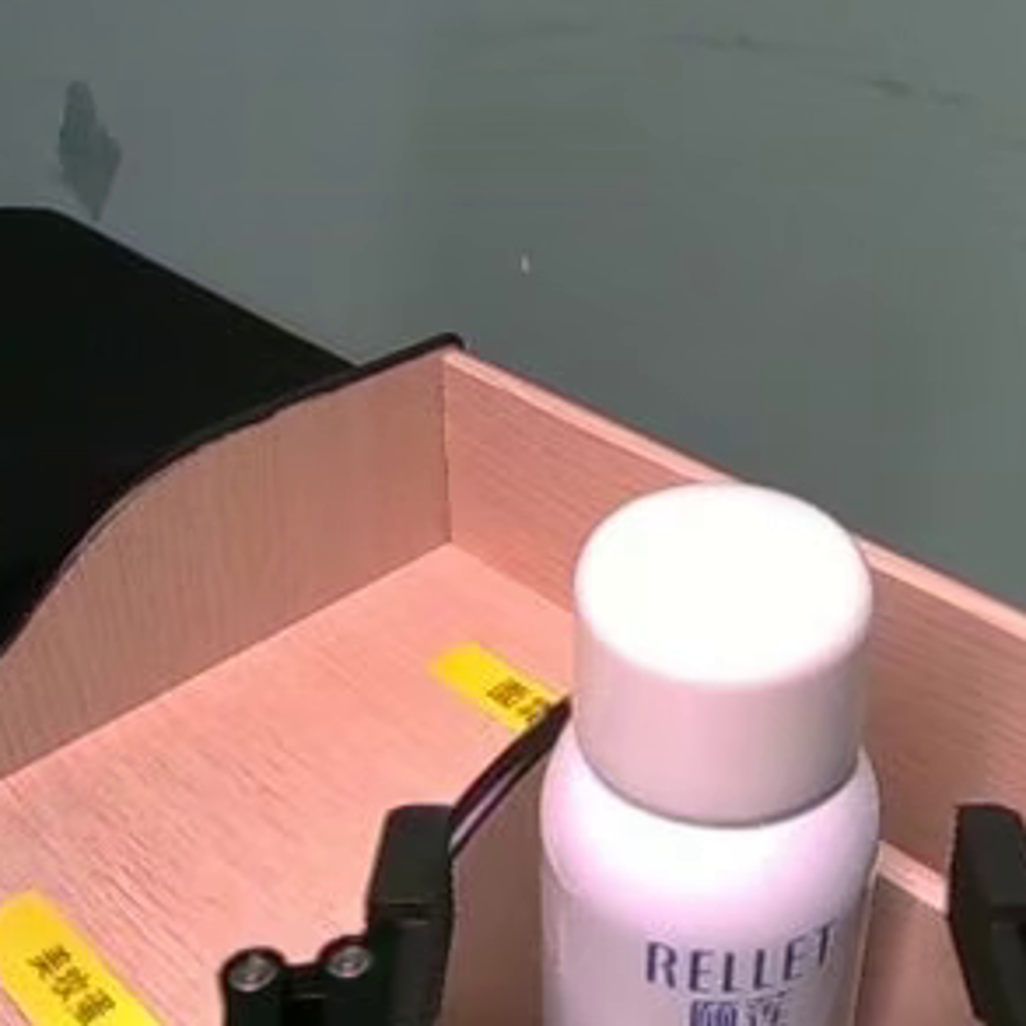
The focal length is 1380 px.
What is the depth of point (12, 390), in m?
0.590
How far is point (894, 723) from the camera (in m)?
0.267
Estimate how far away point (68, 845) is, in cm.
25.9
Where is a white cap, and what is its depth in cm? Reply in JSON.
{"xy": [723, 593], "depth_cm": 15.7}
